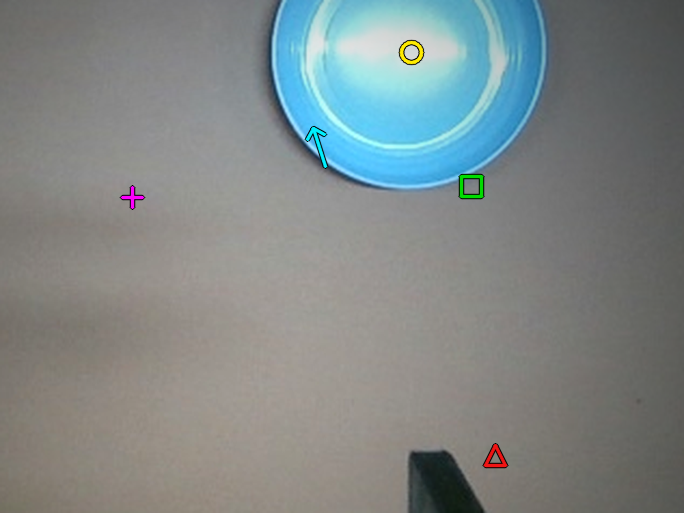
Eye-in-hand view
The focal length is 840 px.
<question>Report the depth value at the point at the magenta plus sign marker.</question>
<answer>609 millimetres</answer>
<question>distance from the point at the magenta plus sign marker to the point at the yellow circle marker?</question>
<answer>232 millimetres</answer>
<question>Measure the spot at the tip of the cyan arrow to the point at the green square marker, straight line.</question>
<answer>129 millimetres</answer>
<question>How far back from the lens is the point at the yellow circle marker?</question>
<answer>616 millimetres</answer>
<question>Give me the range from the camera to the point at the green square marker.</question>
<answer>645 millimetres</answer>
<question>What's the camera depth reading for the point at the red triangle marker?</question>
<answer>684 millimetres</answer>
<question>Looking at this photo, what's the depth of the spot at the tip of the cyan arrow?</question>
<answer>605 millimetres</answer>
